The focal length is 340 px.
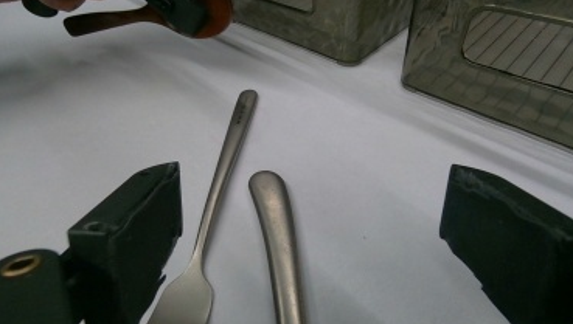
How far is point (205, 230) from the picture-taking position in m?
0.161

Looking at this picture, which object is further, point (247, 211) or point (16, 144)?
point (16, 144)

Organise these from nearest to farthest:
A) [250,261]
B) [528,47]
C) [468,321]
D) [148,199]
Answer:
[148,199] → [468,321] → [250,261] → [528,47]

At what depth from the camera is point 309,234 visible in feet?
0.509

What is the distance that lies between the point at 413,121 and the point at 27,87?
0.303m

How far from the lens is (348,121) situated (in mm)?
205

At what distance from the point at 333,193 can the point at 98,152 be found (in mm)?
148

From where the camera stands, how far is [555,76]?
8.47 inches

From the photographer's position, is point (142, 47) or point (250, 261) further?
point (142, 47)

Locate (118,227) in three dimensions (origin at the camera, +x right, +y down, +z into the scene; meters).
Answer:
(-0.033, 0.013, 0.065)

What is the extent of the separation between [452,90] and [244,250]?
0.151 meters

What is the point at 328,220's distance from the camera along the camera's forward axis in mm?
159

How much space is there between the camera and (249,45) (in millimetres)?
281

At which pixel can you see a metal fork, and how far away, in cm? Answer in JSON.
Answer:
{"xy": [221, 171], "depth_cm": 18.5}

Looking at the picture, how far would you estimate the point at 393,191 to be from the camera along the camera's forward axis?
0.546ft

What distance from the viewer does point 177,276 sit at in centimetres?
14.7

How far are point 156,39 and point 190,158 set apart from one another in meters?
0.172

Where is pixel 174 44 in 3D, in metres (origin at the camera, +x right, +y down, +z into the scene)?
(-0.101, -0.106, 0.298)
